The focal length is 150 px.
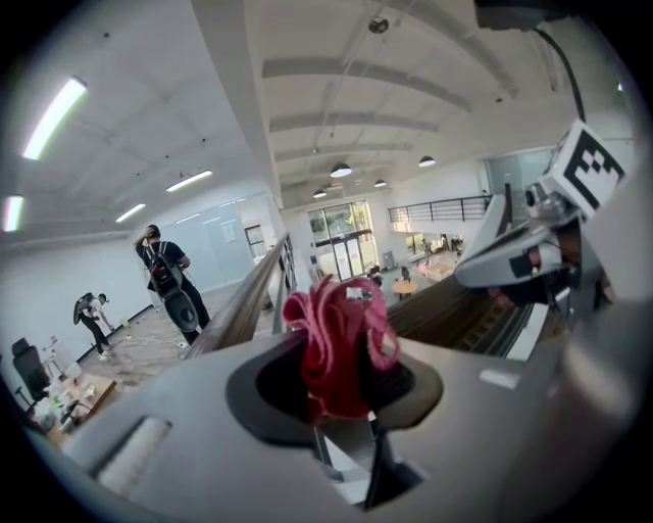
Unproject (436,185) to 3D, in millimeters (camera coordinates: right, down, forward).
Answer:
(4299, -2724, 5046)

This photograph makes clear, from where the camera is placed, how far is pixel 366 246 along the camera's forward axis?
874.1cm

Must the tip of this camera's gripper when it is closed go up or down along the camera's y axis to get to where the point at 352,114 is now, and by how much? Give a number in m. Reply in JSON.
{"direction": "up", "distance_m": 3.608}

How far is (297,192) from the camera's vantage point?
6921 mm

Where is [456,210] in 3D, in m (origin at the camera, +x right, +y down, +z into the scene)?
(4.738, -1.584, 4.558)

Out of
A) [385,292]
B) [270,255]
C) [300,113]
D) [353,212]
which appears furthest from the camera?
[353,212]

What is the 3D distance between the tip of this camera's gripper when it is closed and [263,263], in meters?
0.59

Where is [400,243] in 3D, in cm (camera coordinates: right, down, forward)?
(434.9, -61.9, 866.6)

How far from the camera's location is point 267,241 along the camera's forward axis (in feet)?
21.72

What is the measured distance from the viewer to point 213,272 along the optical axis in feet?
12.66

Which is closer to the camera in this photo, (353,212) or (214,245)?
(214,245)

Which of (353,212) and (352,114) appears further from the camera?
(353,212)

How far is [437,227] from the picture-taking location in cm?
555.9

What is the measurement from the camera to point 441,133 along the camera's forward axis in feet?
12.28

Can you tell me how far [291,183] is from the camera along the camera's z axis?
6.63 metres

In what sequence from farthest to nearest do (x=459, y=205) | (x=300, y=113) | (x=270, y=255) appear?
(x=459, y=205), (x=300, y=113), (x=270, y=255)

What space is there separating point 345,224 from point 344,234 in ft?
1.83

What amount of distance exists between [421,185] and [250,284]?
747.3 centimetres

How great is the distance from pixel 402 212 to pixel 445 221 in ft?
8.07

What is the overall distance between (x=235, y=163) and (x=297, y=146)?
1907 millimetres

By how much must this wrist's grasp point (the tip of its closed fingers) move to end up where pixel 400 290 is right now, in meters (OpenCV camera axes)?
(2.619, 1.277, 5.053)

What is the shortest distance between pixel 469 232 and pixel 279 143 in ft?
22.35

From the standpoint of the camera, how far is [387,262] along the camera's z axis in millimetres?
8686

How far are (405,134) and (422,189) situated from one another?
97.82 inches

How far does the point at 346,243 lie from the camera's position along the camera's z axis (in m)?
8.34

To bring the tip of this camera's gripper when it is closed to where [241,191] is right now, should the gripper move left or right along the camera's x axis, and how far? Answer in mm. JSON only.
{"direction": "left", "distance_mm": 2505}

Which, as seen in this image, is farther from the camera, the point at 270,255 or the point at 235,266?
the point at 235,266
